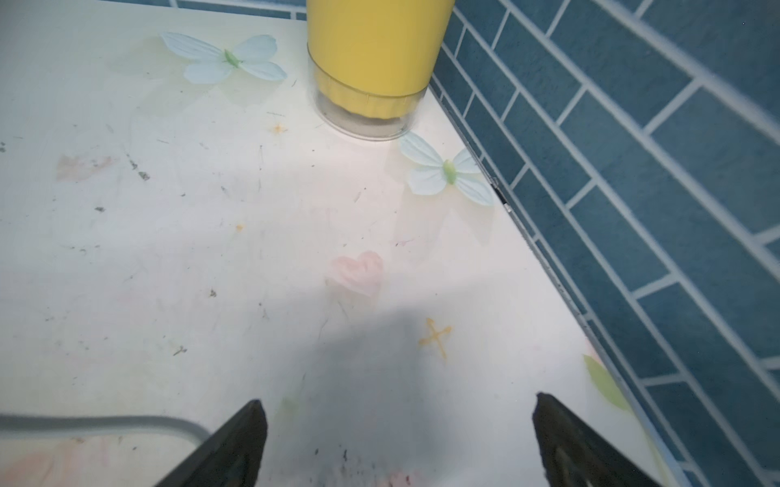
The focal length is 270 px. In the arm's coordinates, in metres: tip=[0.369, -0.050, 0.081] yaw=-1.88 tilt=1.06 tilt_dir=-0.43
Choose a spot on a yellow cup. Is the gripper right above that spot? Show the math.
Yellow cup: at (370, 54)
Where the gripper would land: (368, 422)
Error right in the picture ≈ -0.021 m
Error up in the picture ≈ 0.215 m
Picture right, in the arm's axes = (cos(yaw), sin(yaw)) = (cos(-1.88), sin(-1.88)) = (-0.304, -0.953)
Picture up, in the arm's axes = (-sin(yaw), cos(yaw)) = (0.953, -0.304)
Move = error right × picture right + error up × picture up = -0.021 × (-0.304, -0.953) + 0.215 × (0.953, -0.304) = (0.211, -0.045) m
Goal = tip + move = (0.369, -0.050) + (0.211, -0.045) = (0.580, -0.095) m
Distance to move = √(0.211² + (-0.045)²) = 0.216 m
Lined up (within 0.02 m)? 0.216 ≥ 0.02, so no
